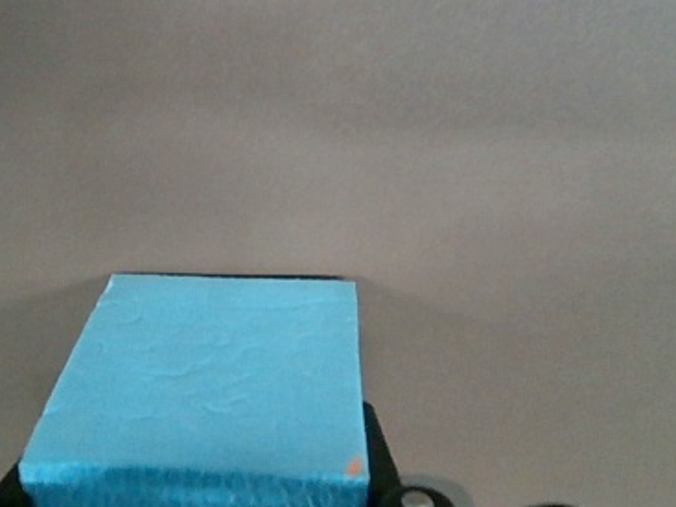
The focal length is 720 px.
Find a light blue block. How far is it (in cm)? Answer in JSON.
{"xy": [194, 469], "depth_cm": 11.8}
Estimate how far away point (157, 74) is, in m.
0.15
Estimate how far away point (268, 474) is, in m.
0.12
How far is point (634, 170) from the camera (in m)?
0.16
